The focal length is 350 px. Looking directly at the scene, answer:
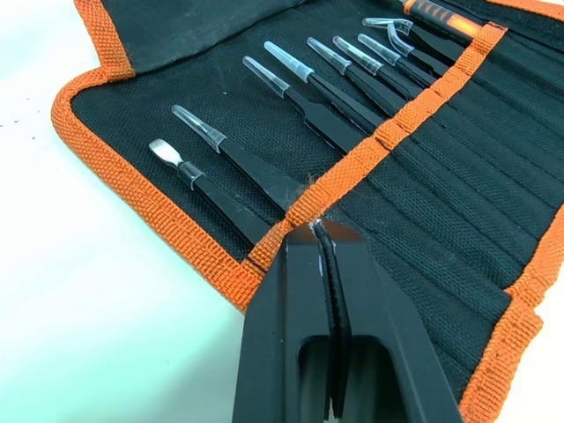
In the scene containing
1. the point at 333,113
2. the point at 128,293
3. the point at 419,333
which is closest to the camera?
the point at 419,333

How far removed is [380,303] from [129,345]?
0.071 meters

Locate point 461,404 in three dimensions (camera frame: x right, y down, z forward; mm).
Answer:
(44, 48, 86)

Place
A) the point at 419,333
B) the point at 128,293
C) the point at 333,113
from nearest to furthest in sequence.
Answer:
the point at 419,333
the point at 128,293
the point at 333,113

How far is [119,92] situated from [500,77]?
16.3 cm

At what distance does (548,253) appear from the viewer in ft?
0.370

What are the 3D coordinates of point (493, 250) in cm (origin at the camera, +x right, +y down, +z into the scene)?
(6.7, 1.2, 11.0)

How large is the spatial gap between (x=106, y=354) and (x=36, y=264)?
37mm

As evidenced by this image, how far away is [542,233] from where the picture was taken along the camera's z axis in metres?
0.115

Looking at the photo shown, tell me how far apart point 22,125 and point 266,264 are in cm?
10.4

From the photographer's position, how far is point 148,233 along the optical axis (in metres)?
0.105

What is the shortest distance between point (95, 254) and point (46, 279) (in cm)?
1.5

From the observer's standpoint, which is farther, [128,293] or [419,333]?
[128,293]

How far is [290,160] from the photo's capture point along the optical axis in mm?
123

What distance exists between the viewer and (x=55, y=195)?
0.115 metres

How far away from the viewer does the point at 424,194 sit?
0.390 ft

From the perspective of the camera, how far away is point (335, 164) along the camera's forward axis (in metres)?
0.120

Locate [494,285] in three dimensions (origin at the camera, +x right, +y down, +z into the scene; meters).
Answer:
(0.064, 0.022, 0.105)

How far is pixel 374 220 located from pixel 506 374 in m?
0.054

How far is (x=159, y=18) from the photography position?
0.145m

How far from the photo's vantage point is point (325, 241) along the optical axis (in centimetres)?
8.0

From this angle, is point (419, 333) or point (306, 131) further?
point (306, 131)

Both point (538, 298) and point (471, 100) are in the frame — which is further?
point (471, 100)
